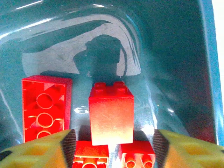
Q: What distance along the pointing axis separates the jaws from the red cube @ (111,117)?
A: 1.0 cm
